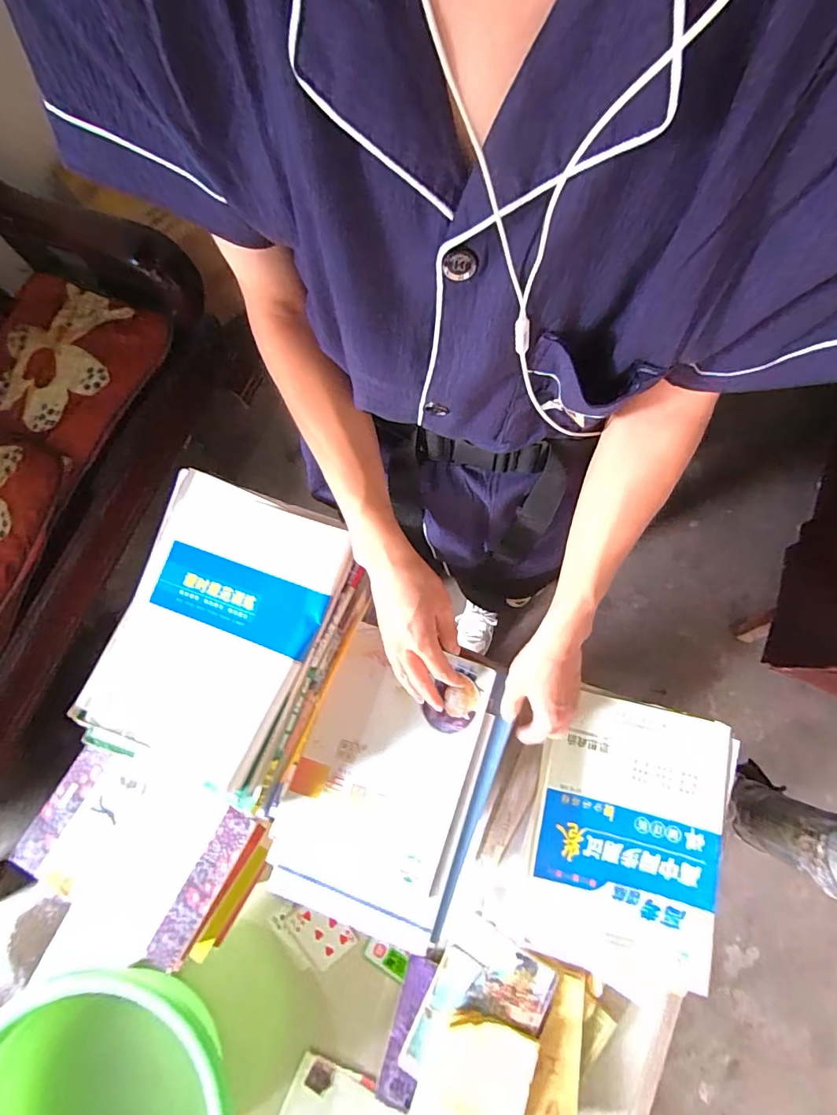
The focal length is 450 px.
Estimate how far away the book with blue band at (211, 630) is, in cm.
48.9
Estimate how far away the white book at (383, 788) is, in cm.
51.2
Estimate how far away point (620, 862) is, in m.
0.530
